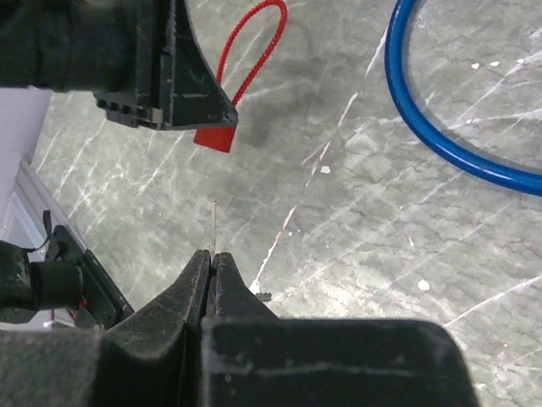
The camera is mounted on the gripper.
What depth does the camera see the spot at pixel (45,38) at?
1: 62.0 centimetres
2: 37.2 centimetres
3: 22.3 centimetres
3
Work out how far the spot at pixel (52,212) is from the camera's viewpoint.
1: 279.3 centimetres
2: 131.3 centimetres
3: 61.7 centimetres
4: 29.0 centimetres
3
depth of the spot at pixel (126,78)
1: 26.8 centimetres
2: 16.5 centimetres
1
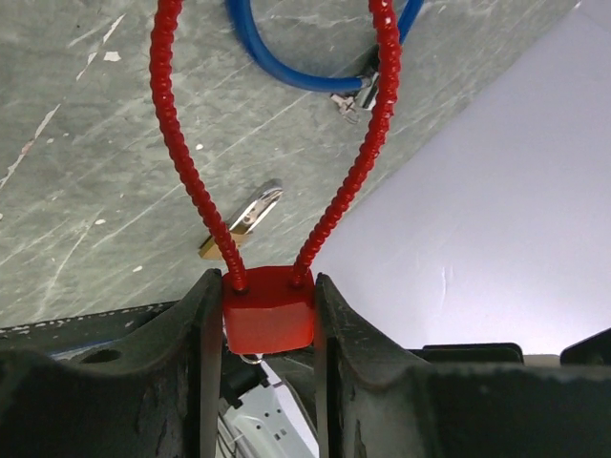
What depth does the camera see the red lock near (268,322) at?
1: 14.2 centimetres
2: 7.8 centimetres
1
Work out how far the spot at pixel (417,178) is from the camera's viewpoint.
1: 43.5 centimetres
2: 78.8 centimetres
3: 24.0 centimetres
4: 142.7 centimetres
2
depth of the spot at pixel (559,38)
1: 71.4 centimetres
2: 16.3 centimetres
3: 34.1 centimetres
1
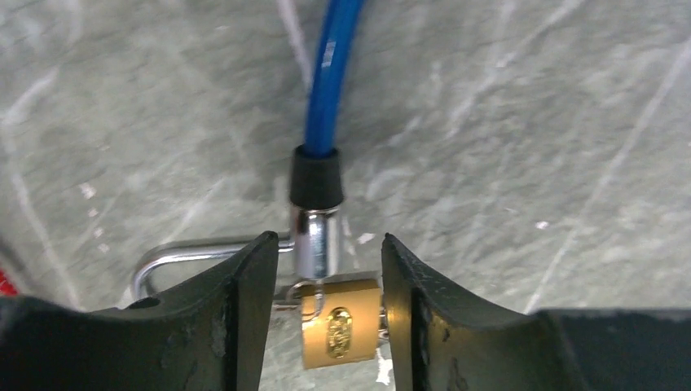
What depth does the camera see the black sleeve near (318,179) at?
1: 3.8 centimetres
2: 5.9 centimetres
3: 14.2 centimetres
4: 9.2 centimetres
3
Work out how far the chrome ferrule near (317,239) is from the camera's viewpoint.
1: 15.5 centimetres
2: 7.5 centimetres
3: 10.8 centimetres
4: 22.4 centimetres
1
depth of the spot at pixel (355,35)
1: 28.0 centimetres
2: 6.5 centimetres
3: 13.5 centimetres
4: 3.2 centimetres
3
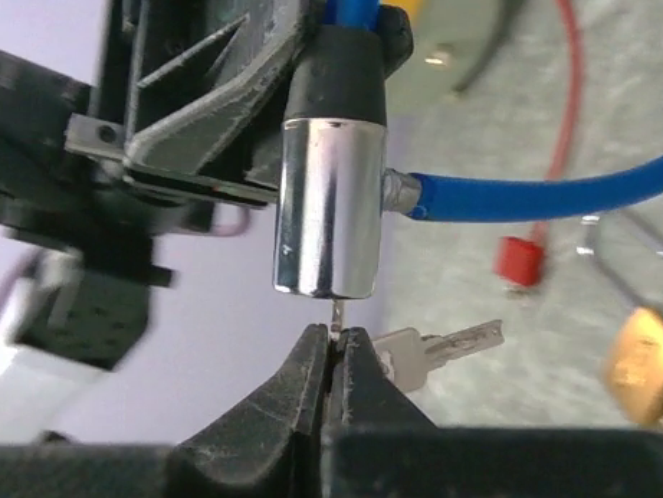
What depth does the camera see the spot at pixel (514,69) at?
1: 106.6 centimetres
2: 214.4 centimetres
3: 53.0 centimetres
3
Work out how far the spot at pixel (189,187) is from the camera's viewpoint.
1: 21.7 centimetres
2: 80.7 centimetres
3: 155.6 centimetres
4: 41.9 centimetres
1
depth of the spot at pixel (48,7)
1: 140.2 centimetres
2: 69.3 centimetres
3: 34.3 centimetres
2
